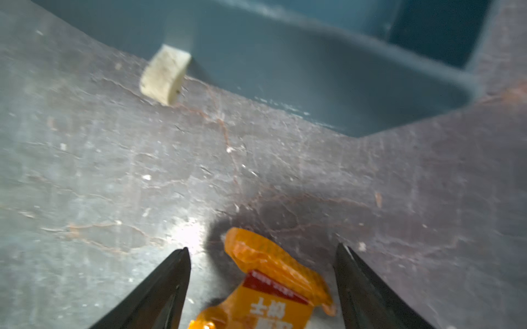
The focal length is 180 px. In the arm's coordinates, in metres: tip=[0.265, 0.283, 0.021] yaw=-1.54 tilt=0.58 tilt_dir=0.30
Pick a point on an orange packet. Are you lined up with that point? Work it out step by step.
Orange packet: pixel (279, 294)
Spot straight below the gripper: (260, 264)
Gap right in the image ≈ 0.009 m
Gap up in the image ≈ -0.011 m
Image right, in the arm's axes = (cos(yaw), sin(yaw)) = (cos(-1.54), sin(-1.54)) = (0.031, -1.000)
Image up, in the arm's axes = (-sin(yaw), cos(yaw)) = (1.000, 0.031)
Move = gap right * image right + gap up * image up = 0.009 * (0.031, -1.000) + (-0.011) * (1.000, 0.031) = (-0.011, -0.009) m
Target = tip + move = (0.265, 0.283) + (-0.011, -0.009) = (0.254, 0.274) m
Length of the move = sqrt((-0.011)^2 + (-0.009)^2) = 0.014 m
Lined up (within 0.02 m)? 0.014 < 0.02, so yes
